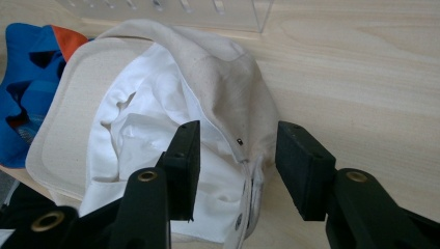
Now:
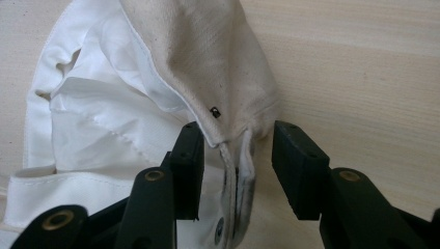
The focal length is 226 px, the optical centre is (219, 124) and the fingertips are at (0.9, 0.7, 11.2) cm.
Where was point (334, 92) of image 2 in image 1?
[329, 134]
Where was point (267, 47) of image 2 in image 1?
[277, 97]
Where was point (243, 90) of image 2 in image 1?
[258, 129]
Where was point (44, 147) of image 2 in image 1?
[101, 164]
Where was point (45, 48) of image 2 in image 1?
[109, 90]
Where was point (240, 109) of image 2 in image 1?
[255, 142]
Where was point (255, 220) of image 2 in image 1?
[264, 235]
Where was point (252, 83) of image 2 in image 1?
[265, 124]
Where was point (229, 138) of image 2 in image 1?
[248, 159]
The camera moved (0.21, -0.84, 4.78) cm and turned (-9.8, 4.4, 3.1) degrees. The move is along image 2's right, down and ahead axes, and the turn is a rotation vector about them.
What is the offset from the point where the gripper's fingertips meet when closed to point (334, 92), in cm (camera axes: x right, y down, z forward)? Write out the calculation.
Match in image 1: (329, 134)
Lens distortion: small
With the camera's turn undone = (329, 134) rotated by (9.8, -4.4, -3.1) degrees = (308, 90)
Parallax in x = 308 - 334 = -26 px
Pixels from centre = 308 - 219 = 89 px
Depth = (focal length * move right - pixels from centre * move ahead) / parallax = (226 * 0.21 - 89 * 4.78) / (-26) = (47.46 - 425.42) / (-26) = -377.96 / (-26) = 14.5 cm
Right of the camera = (x - centre x) * depth / focal length = (334 - 219) * 14.5 / 226 = 7.4 cm
Down from the camera = (y - centre y) * depth / focal length = (92 - 124) * 14.5 / 226 = -2.1 cm
From the fingertips = (right, down, depth) - fingertips = (7.4, -2.1, 14.5) - (0.9, 0.7, 11.2) = (6.5, -2.8, 3.3) cm
Between the fingers? no
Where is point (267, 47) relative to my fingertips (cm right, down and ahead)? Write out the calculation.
Match in image 1: (277, 97)
Lens distortion: small
With the camera's turn undone = (277, 97) rotated by (9.8, -4.4, -3.1) degrees = (258, 55)
Parallax in x = 258 - 267 = -9 px, too small to triangulate
Depth: about 15.8 cm
Right of the camera = (x - centre x) * depth / focal length = (267 - 219) * 15.8 / 226 = 3.4 cm
Down from the camera = (y - centre y) * depth / focal length = (47 - 124) * 15.8 / 226 = -5.4 cm
From the fingertips = (right, down, depth) - fingertips = (3.4, -5.4, 15.8) - (0.9, 0.7, 11.2) = (2.5, -6.1, 4.6) cm
Between the fingers? no
